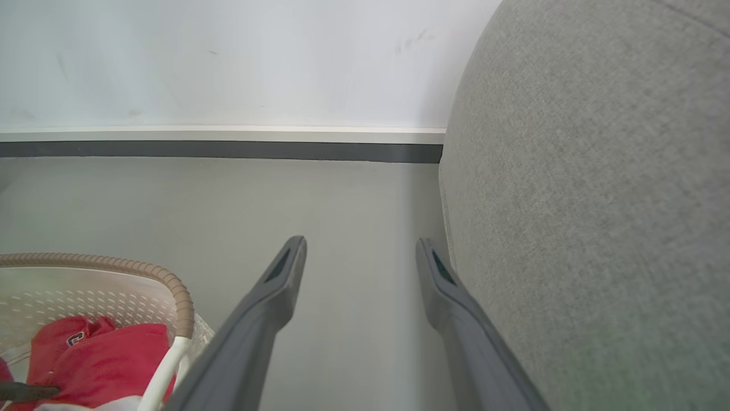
distance camera the spot at pixel column 231, row 57
Give it in meters.
It's about 0.404 m away.
distance from the dark skirting @ column 217, row 150 to the white wall @ column 228, row 57 (meters)?
About 0.175 m.
Which is nearest the camera out of the white wall @ column 228, row 57 and the dark skirting @ column 217, row 150?
That's the white wall.
Guess how far the spot at pixel column 243, row 334 is from the lens. Give it in meters.
I'd say 0.068 m.
